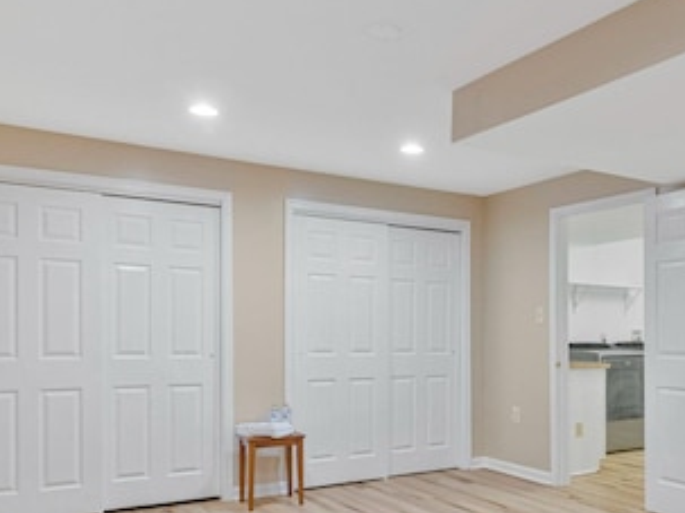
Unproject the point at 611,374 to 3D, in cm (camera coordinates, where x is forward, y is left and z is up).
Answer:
(629, -265, -114)

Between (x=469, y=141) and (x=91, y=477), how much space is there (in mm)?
3166

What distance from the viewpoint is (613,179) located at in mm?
4642

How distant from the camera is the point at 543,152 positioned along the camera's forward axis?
3.70 m

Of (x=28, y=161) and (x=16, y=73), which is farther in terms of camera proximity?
(x=28, y=161)

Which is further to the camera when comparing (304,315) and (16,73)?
(304,315)

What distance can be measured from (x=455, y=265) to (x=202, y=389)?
2.32 meters

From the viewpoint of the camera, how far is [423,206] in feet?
19.0

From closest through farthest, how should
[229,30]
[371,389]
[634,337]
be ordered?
[229,30] < [371,389] < [634,337]

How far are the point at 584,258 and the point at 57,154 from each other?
531 centimetres

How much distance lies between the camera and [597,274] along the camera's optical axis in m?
7.53

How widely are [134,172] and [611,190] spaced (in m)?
3.20

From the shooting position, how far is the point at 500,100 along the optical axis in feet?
10.5

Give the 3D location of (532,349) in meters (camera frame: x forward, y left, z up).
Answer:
(5.29, -1.54, -0.74)

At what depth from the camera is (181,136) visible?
4649 millimetres

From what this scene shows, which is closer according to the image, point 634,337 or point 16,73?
point 16,73

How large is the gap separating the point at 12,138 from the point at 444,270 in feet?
10.2

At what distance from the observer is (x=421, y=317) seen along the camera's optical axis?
18.7 feet

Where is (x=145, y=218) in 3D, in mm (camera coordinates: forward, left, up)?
(4960, 1242, 223)

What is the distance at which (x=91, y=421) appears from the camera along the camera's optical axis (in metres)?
4.63

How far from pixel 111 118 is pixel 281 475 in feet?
8.46

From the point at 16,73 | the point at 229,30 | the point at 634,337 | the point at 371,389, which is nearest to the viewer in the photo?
the point at 229,30

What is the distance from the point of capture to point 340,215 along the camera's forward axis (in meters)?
5.50
